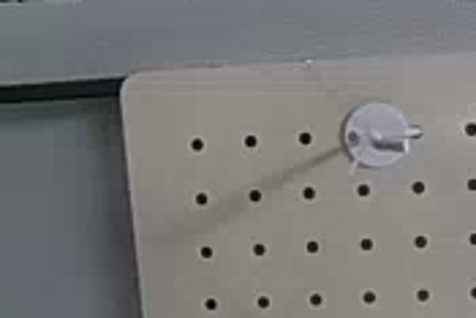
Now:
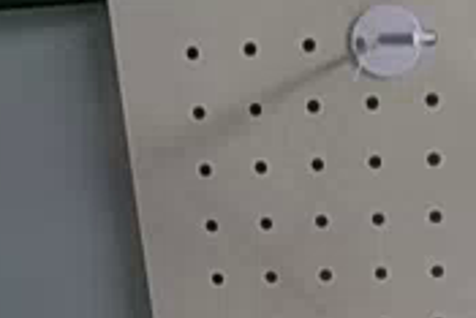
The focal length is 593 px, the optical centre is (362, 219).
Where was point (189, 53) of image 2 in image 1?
[194, 144]
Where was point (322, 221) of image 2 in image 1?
[316, 300]
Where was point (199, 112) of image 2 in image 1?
[202, 199]
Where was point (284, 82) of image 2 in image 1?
[281, 171]
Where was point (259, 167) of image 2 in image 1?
[258, 249]
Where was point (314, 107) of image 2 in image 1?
[309, 194]
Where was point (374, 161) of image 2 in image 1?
[365, 244]
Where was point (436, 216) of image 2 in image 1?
[423, 294]
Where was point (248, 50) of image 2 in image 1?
[249, 142]
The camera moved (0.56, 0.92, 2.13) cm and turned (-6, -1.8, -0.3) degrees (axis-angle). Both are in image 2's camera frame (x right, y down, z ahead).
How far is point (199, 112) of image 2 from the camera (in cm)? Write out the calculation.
Same point in image 1: (202, 199)
Lens distortion: small
Without the rotation = (202, 199) rotated by (6, 1.8, 0.3) degrees = (221, 136)
Shift in y = 136 − 112 = 24 px
Pixels from centre = 136 − 219 = -83 px
Depth = (focal length × move down − pixels from centre × move ahead) / shift = (593 × 0.92 − (-83) × 2.13) / 24 = (545.56 − (-176.79)) / 24 = 722.35 / 24 = 30.1 cm
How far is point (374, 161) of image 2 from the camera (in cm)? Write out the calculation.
Same point in image 1: (365, 244)
Lens distortion: small
Without the rotation = (365, 244) rotated by (6, 1.8, 0.3) degrees = (384, 182)
Shift in y = 182 − 161 = 21 px
Pixels from centre = 182 − 219 = -37 px
Depth = (focal length × move down − pixels from centre × move ahead) / shift = (593 × 0.92 − (-37) × 2.13) / 21 = (545.56 − (-78.81)) / 21 = 624.37 / 21 = 29.7 cm
